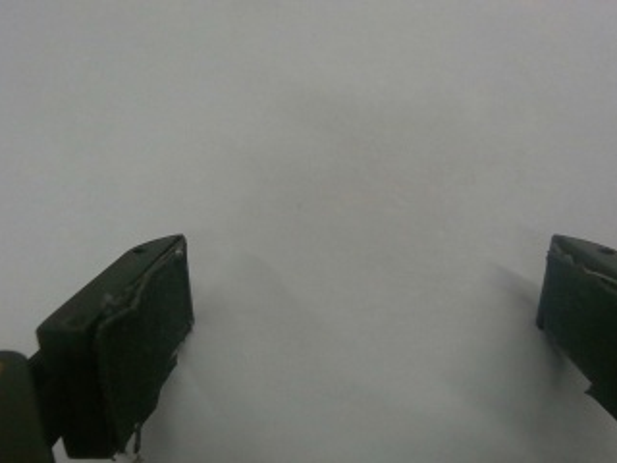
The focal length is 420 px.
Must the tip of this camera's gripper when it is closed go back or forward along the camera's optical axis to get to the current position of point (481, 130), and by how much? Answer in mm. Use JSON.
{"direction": "forward", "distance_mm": 29}

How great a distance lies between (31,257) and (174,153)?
53 mm

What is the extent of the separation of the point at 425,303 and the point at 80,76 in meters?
0.146

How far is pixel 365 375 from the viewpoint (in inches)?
4.54

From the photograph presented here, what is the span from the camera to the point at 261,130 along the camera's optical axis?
0.145m

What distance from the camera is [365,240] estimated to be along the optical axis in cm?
13.0

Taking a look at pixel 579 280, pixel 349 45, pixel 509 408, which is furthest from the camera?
pixel 349 45

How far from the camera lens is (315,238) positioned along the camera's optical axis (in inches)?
5.15

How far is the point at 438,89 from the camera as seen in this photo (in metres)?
0.148

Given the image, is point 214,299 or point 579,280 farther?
point 214,299

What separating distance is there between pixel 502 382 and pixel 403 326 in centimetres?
3.0

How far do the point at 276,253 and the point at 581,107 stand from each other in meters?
0.118

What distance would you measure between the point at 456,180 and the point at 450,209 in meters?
0.012

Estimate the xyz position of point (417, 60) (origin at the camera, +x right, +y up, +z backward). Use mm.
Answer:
(40, 63, -152)

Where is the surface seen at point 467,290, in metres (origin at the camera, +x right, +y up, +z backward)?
(0.048, -0.018, -0.123)

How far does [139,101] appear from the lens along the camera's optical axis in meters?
0.152

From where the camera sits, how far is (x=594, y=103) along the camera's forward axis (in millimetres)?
142

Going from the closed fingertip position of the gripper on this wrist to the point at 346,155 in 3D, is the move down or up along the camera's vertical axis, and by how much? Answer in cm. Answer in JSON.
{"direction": "up", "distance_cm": 3.2}

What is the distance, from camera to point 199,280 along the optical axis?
0.128m

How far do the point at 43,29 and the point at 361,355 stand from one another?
171mm

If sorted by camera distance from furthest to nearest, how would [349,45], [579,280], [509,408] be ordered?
[349,45] > [509,408] > [579,280]

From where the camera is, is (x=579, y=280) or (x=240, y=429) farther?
(x=240, y=429)

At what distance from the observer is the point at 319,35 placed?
0.159m

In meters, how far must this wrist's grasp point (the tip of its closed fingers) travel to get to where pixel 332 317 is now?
0.022

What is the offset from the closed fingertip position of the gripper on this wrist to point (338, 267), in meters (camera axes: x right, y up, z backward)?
(-0.005, -0.004, -0.015)

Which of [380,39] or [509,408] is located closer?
[509,408]

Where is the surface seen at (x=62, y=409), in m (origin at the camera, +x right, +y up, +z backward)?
(-0.036, -0.026, -0.063)
